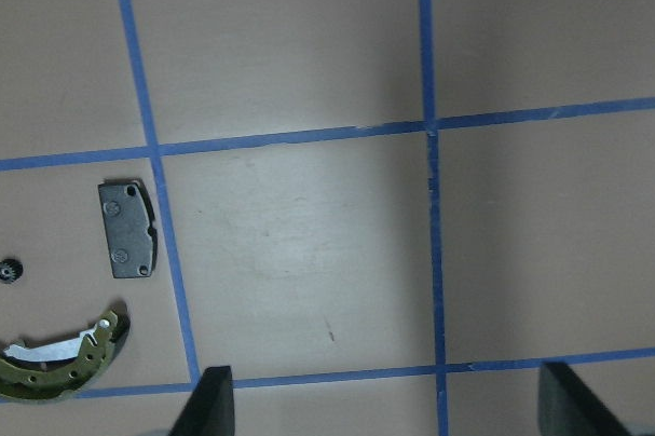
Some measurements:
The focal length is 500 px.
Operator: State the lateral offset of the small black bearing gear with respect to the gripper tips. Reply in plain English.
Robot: The TCP must translate sideways to align with the small black bearing gear, by 32.2 centimetres to the left.
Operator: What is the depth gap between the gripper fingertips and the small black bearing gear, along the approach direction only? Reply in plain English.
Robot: The approach depth from the fingertips to the small black bearing gear is about 29.3 centimetres.
